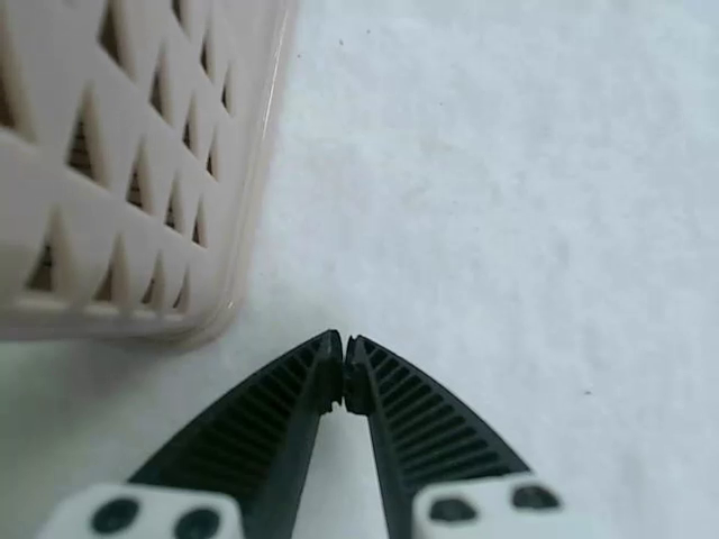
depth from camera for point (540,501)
7.5 centimeters
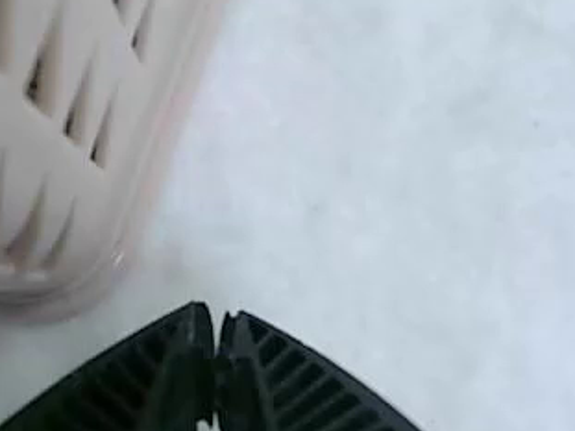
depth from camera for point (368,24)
14.1 centimeters
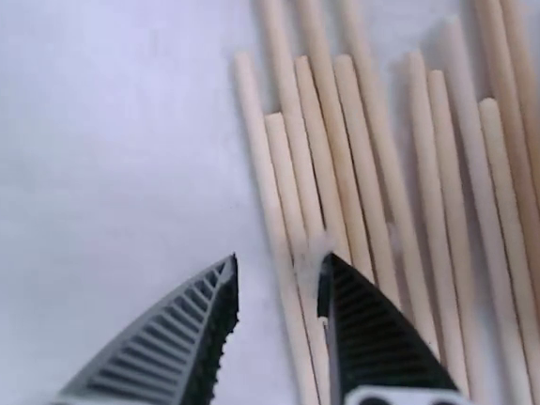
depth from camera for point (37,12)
12.2 centimeters
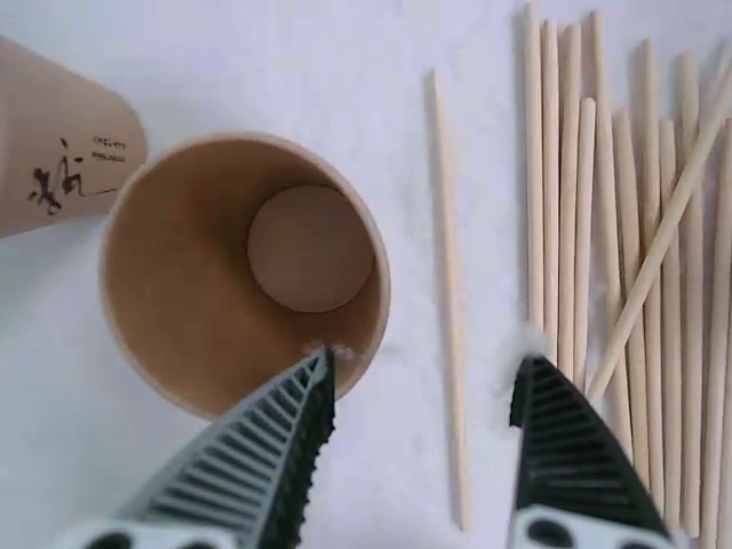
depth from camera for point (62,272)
22.9 centimeters
